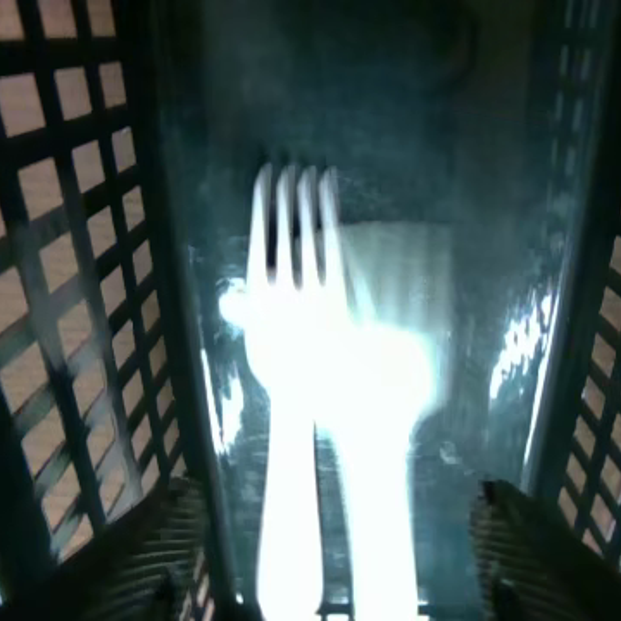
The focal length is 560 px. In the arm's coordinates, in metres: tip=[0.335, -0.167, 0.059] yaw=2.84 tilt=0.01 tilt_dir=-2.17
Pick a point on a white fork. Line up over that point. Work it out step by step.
White fork: at (297, 326)
Where the gripper would land: (326, 343)
Error right in the picture: about -0.008 m
Error up in the picture: about 0.006 m
Picture right, in the arm's axes = (cos(yaw), sin(yaw)) = (cos(2.84), sin(2.84)) = (-0.955, 0.297)
Picture up, in the arm's axes = (-sin(yaw), cos(yaw)) = (-0.297, -0.955)
Move = error right * picture right + error up * picture up = -0.008 * (-0.955, 0.297) + 0.006 * (-0.297, -0.955) = (0.006, -0.008) m
Goal = tip + move = (0.335, -0.167) + (0.006, -0.008) = (0.341, -0.175) m
Length of the move = sqrt(0.006^2 + (-0.008)^2) = 0.010 m
Lined up to begin with (within 0.02 m)? 0.010 < 0.02, so yes
